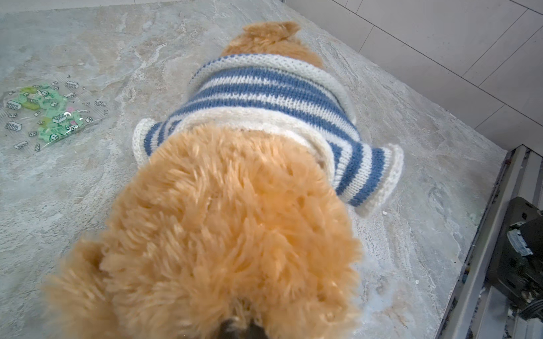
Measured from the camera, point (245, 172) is 0.088 m away.
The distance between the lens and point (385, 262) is 0.267 m.
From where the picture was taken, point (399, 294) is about 0.248 m away.
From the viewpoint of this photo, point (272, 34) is 0.165 m away.
